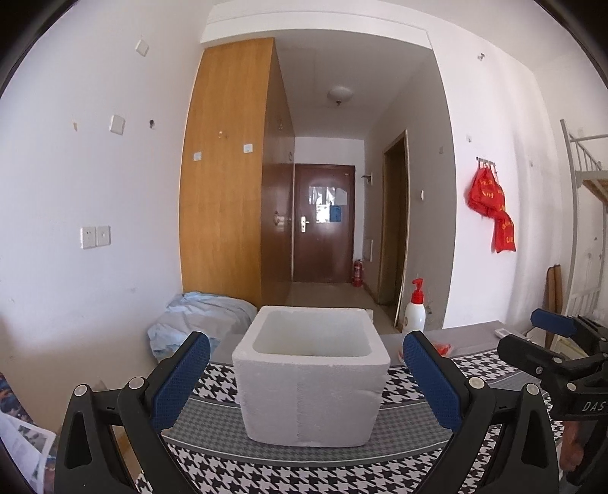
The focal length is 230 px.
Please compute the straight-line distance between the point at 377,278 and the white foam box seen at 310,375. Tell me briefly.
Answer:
Around 293 cm, point to point.
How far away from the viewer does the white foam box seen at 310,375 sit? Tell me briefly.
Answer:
Estimated at 23 cm.
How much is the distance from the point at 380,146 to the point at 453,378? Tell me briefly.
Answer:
My estimate is 330 cm.
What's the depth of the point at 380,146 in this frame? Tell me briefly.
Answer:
Close to 277 cm.
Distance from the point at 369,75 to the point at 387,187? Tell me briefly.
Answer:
Close to 138 cm.
